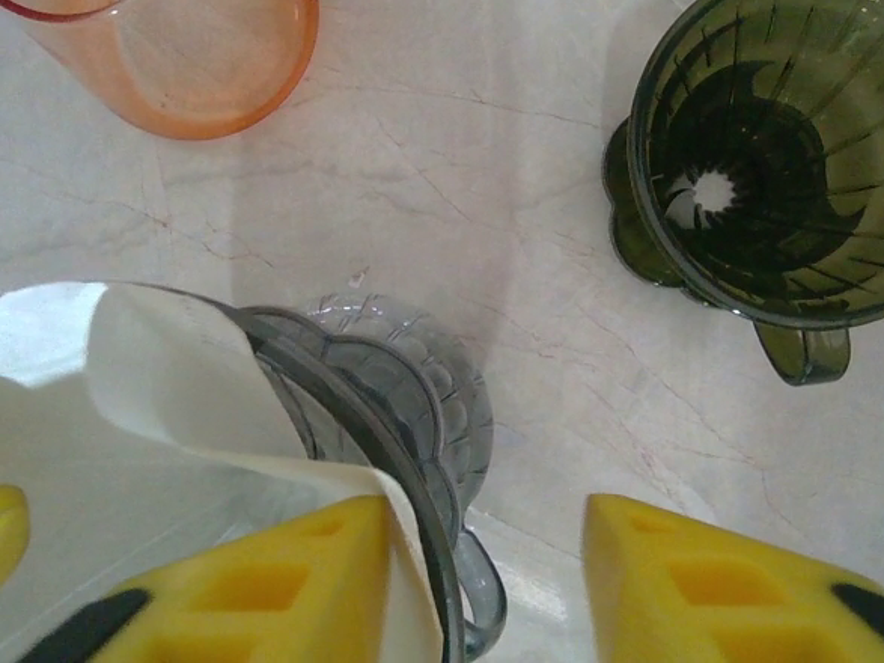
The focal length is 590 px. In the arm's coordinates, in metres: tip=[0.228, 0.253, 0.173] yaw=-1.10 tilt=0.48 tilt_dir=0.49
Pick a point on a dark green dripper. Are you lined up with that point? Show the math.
Dark green dripper: pixel (798, 137)
Spot straight below the gripper: (486, 395)
Offset right in the picture ≈ 0.117 m
Offset up in the picture ≈ 0.098 m
Picture right, in the arm's axes = (cos(yaw), sin(yaw)) = (cos(-1.10), sin(-1.10)) = (0.454, -0.891)
Picture up, in the arm's axes = (-sin(yaw), cos(yaw)) = (0.891, 0.454)
Move = offset right * picture right + offset up * picture up = 0.117 * (0.454, -0.891) + 0.098 * (0.891, 0.454) = (0.140, -0.060) m
Goal = tip + move = (0.228, 0.253) + (0.140, -0.060) = (0.368, 0.193) m
Length of the move = sqrt(0.140^2 + (-0.060)^2) = 0.152 m
Lined up (within 0.02 m)? 0.152 >= 0.02, so no
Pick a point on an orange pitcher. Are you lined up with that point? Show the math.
Orange pitcher: pixel (198, 32)
Spot straight below the gripper: (486, 395)
Offset right in the picture ≈ -0.123 m
Offset up in the picture ≈ 0.158 m
Picture right, in the arm's axes = (cos(yaw), sin(yaw)) = (cos(-1.10), sin(-1.10)) = (0.454, -0.891)
Picture up, in the arm's axes = (-sin(yaw), cos(yaw)) = (0.891, 0.454)
Move = offset right * picture right + offset up * picture up = -0.123 * (0.454, -0.891) + 0.158 * (0.891, 0.454) = (0.085, 0.181) m
Goal = tip + move = (0.228, 0.253) + (0.085, 0.181) = (0.313, 0.434) m
Length of the move = sqrt(0.085^2 + 0.181^2) = 0.200 m
Lined up (within 0.02 m)? 0.200 >= 0.02, so no
